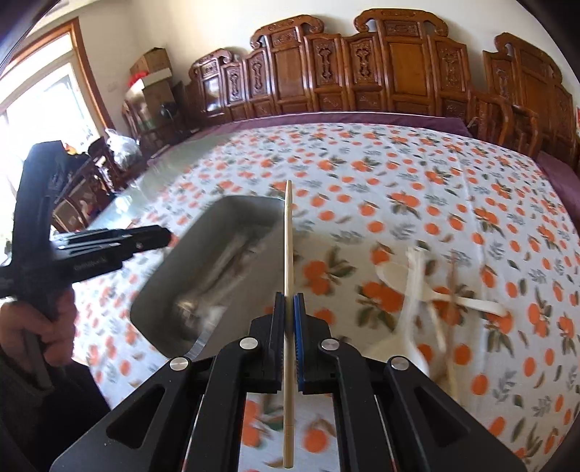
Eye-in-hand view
The spot at pixel column 145, row 179 — depth? A rough figure will do. Reply in plain English.
Roughly 704 mm.

The spot at pixel column 207, row 141: less than 1000 mm from camera? Return a boolean.
True

How distant is the spot at pixel column 317, row 259 from the spot at pixel column 234, row 269? A rough figure will do. Reply in plain English.
Roughly 102 mm.

